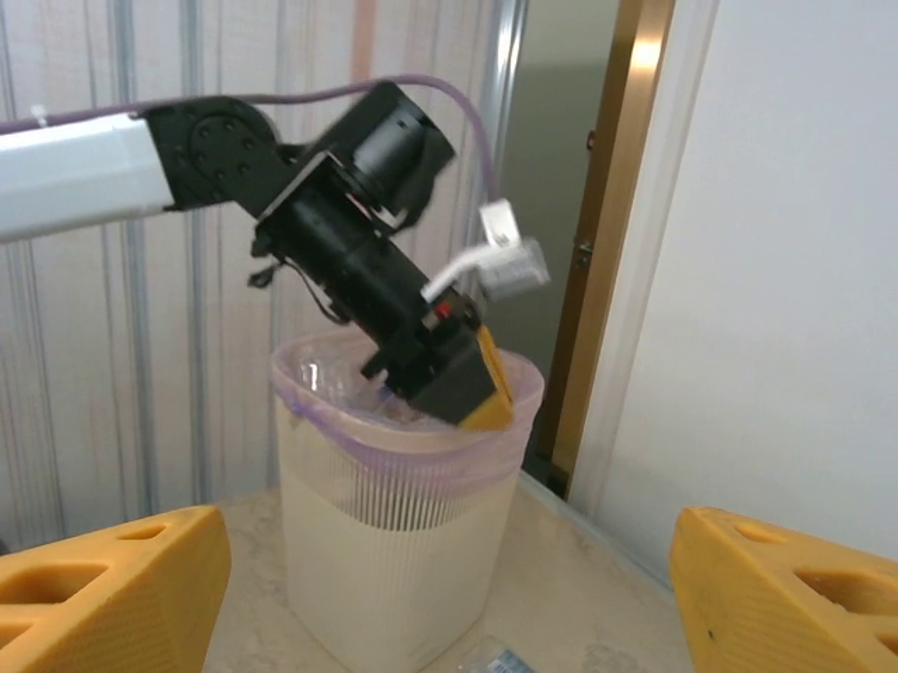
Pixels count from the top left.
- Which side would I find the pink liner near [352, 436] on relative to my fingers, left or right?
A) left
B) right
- A)
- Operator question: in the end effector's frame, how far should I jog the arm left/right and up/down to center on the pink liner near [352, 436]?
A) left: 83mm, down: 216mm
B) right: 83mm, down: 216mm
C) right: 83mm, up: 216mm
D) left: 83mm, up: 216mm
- A)
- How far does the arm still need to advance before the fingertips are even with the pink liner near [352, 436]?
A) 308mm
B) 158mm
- A)
